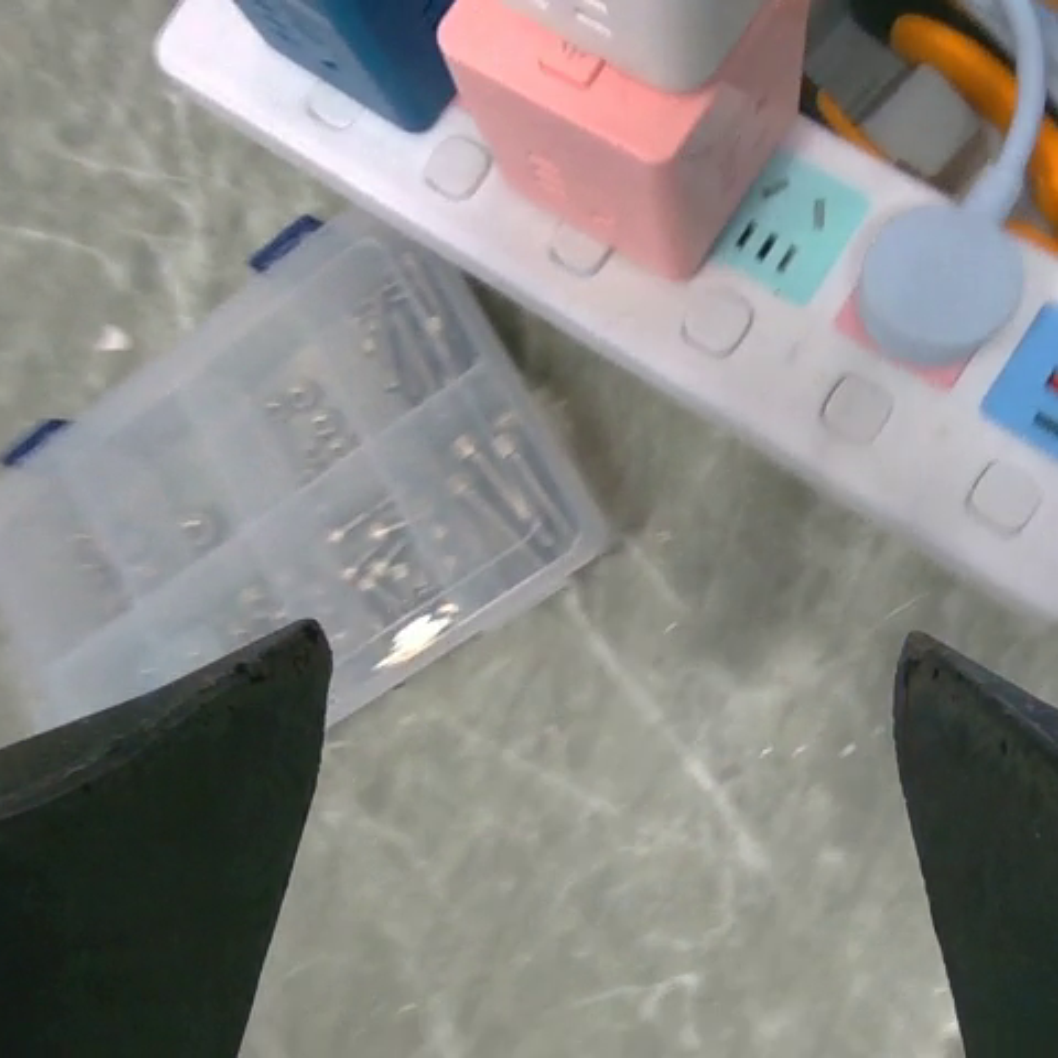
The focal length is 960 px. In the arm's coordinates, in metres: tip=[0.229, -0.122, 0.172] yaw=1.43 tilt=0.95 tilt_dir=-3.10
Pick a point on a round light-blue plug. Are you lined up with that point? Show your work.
Round light-blue plug: pixel (937, 283)
Going straight down, the gripper lands at: (753, 612)
Offset right in the picture: about 0.054 m
Offset up in the picture: about 0.080 m
Picture right, in the arm's axes = (cos(yaw), sin(yaw)) = (cos(1.43), sin(1.43)) = (0.140, 0.990)
Picture up, in the arm's axes = (-sin(yaw), cos(yaw)) = (-0.990, 0.140)
Move = offset right * picture right + offset up * picture up = 0.054 * (0.140, 0.990) + 0.080 * (-0.990, 0.140) = (-0.072, 0.065) m
New position = tip + move = (0.229, -0.122) + (-0.072, 0.065) = (0.157, -0.057) m
Length of the move = sqrt((-0.072)^2 + 0.065^2) = 0.097 m
Lined up (within 0.02 m)? 0.097 >= 0.02, so no
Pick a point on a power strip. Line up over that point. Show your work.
Power strip: pixel (754, 364)
Going straight down, the gripper lands at: (753, 612)
Offset right in the picture: about 0.010 m
Offset up in the picture: about 0.065 m
Picture right, in the arm's axes = (cos(yaw), sin(yaw)) = (cos(1.43), sin(1.43)) = (0.140, 0.990)
Picture up, in the arm's axes = (-sin(yaw), cos(yaw)) = (-0.990, 0.140)
Move = offset right * picture right + offset up * picture up = 0.010 * (0.140, 0.990) + 0.065 * (-0.990, 0.140) = (-0.063, 0.019) m
New position = tip + move = (0.229, -0.122) + (-0.063, 0.019) = (0.166, -0.103) m
Length of the move = sqrt((-0.063)^2 + 0.019^2) = 0.066 m
Lined up already (within 0.02 m)? 0.066 >= 0.02, so no
